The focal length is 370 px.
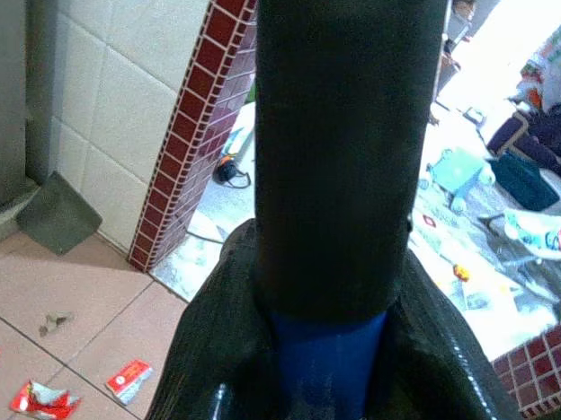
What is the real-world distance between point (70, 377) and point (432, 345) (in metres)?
0.852

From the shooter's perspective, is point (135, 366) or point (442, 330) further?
point (135, 366)

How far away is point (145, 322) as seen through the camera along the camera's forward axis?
33.82 inches

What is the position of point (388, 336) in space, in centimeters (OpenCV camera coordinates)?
(1.8, 2.1, 6.2)

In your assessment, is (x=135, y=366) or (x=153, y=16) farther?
(x=135, y=366)

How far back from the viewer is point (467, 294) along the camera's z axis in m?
1.561

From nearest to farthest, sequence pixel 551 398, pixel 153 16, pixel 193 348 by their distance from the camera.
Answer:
pixel 193 348 < pixel 153 16 < pixel 551 398

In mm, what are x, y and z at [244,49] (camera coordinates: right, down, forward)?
(-61, -270, 613)

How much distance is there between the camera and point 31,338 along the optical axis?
739mm

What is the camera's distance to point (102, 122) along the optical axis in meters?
0.784

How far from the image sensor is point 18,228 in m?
0.866

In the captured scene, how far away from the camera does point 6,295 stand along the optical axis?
774 mm

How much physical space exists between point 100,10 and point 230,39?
0.277m

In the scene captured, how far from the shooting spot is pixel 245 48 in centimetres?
61.1

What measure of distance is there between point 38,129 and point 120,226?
280mm

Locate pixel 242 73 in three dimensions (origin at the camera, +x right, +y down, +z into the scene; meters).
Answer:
(-0.071, -0.255, 0.677)

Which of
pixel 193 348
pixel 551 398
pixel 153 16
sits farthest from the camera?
pixel 551 398

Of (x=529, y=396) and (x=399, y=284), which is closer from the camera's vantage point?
(x=399, y=284)

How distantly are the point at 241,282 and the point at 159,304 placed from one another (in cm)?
91.5

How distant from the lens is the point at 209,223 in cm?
117.6

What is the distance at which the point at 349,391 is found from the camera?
0.211 feet

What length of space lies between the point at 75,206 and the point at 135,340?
37.2 centimetres
